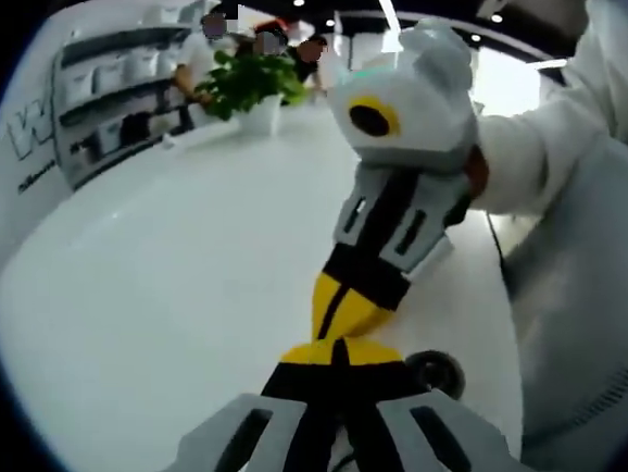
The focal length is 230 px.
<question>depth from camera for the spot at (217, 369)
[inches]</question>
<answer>4.7</answer>
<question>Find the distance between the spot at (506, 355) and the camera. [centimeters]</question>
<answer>11.2</answer>
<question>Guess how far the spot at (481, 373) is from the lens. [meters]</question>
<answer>0.107</answer>
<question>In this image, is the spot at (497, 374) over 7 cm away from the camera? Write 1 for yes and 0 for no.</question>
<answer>1</answer>
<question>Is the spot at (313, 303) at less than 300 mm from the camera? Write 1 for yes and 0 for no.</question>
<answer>1</answer>
